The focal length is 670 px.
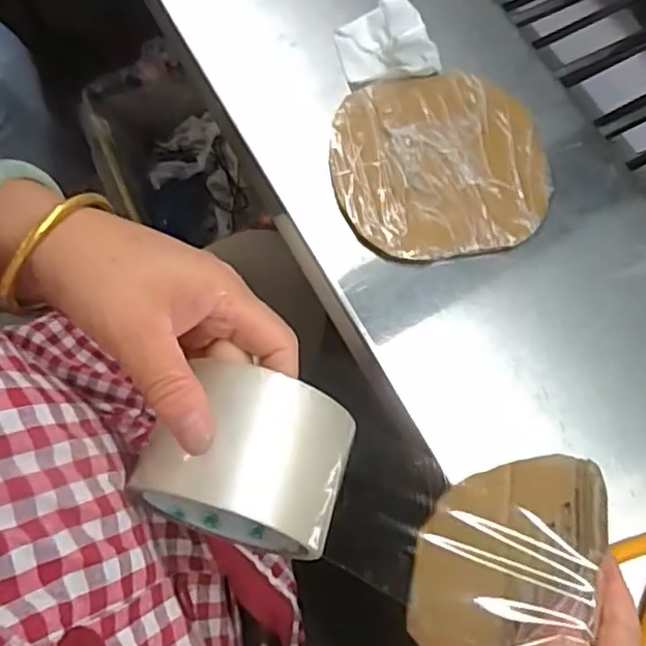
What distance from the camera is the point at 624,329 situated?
46.4 cm

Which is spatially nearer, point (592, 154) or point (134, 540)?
point (134, 540)

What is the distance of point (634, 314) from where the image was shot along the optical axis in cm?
46.6

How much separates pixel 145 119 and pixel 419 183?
59.8 centimetres

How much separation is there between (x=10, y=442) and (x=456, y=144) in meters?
0.363

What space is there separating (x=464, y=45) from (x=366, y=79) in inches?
3.62

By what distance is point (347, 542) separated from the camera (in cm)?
29.6

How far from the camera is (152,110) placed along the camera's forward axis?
94.2cm

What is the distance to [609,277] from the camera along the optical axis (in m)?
0.471

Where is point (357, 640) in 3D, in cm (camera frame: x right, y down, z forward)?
(5.2, 47.1, 99.6)

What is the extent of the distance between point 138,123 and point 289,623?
0.737 metres

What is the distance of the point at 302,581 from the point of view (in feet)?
3.444

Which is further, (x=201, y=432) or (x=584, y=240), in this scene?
(x=584, y=240)

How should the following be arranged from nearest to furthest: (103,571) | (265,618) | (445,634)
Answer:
(103,571), (445,634), (265,618)

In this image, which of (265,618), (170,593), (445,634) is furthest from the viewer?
(265,618)

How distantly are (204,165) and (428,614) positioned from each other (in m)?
0.768

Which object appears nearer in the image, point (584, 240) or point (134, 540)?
point (134, 540)

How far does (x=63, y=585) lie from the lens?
0.241 m

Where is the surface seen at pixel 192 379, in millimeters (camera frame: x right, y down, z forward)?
(-51, 22, 263)

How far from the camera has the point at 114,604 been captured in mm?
256

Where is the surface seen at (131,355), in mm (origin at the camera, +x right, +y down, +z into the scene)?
(-75, 13, 264)

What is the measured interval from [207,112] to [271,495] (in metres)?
0.802

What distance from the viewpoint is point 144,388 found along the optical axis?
26.3cm
